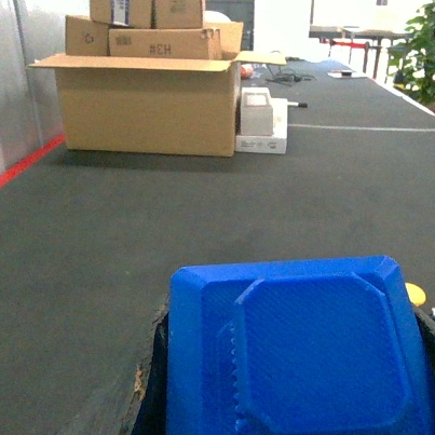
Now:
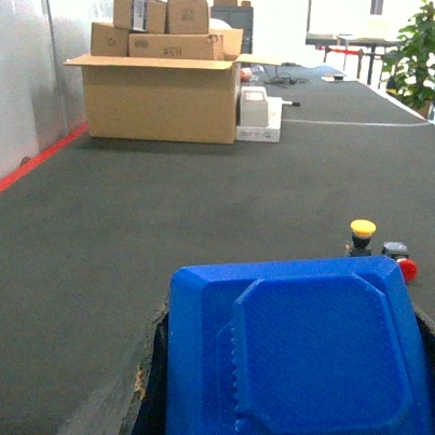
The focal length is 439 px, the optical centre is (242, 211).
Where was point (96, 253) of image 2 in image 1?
[52, 321]
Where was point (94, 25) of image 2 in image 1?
[68, 19]
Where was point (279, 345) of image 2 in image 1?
moved
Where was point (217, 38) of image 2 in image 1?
[213, 33]
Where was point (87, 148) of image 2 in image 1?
[62, 164]
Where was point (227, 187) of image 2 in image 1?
[224, 216]
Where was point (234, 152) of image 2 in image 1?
[234, 168]
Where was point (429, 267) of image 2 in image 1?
out of view
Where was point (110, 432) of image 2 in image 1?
on the gripper
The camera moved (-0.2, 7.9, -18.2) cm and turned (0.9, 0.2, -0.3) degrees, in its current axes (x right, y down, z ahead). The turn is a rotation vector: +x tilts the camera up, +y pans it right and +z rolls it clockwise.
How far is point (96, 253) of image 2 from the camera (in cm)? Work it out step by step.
In image 1: (52, 321)
Lens distortion: small
Without the rotation = (52, 321) rotated by (-0.9, -0.2, 0.3) degrees = (49, 328)
Shift in y = 328 - 253 = 75 px
Pixels from centre = 328 - 211 = 117 px
Depth = (focal length × move down - pixels from centre × move ahead) / shift = (439 × 7.9 - 117 × (-18.2)) / 75 = (3468.1 - (-2129.4)) / 75 = 5597.5 / 75 = 74.6 cm
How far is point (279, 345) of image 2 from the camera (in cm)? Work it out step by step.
In image 1: it moved, so can't triangulate
Depth by eye ≈ 7.3 cm
